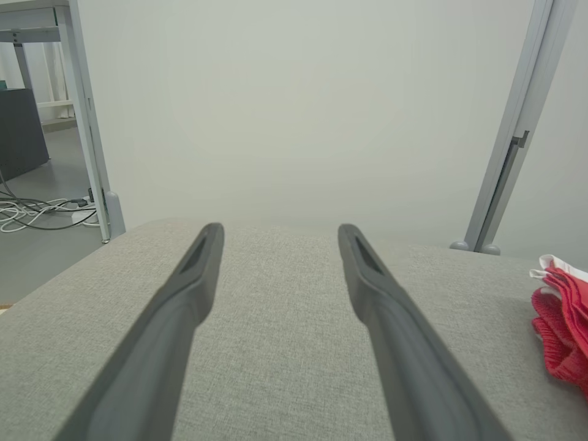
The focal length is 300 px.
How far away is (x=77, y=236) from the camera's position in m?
1.058

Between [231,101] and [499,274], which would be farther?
[231,101]

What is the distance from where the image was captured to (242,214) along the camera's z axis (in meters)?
0.791

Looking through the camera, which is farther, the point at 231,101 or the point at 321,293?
the point at 231,101

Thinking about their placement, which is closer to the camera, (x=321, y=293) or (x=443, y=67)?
(x=321, y=293)

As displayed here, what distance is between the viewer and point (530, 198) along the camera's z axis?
2.072 feet

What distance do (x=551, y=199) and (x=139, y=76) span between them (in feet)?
3.172

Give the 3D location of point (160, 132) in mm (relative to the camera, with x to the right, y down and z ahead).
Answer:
(-339, -223, 748)

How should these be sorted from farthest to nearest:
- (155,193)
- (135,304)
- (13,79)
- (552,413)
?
(13,79) > (155,193) > (135,304) > (552,413)

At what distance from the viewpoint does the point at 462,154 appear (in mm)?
621

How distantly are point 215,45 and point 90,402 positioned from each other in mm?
722

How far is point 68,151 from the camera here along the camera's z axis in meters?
1.972

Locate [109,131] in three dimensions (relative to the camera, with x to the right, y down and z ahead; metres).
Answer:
(-0.490, -0.238, 0.778)

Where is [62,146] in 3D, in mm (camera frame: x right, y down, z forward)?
(-1686, -543, 2110)

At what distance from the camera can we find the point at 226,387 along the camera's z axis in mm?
221

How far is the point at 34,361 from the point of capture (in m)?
0.234

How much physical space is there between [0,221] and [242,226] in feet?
4.057

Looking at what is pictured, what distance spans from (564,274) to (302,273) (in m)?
0.242

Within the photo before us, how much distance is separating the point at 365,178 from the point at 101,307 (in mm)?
561

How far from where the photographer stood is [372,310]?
0.077 metres

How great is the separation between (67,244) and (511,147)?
132.2cm

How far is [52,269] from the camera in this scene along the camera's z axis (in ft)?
2.940

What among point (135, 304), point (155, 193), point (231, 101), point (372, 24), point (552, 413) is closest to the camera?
point (552, 413)
